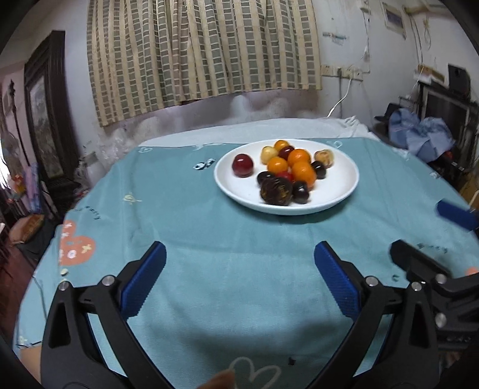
Sweeping your eyes left to right across the picture, which one do you see second, the tan fruit near <324, 156> or the red apple?
a) the tan fruit
b) the red apple
a

Is the strip of image to the left of the white plate near <338, 185> wider than the strip to its right?
a) no
b) yes
b

When pixel columns are numbered from the right, which object has the smaller column index, the red apple or the tan fruit near <324, 156>?
a) the tan fruit
b) the red apple
a

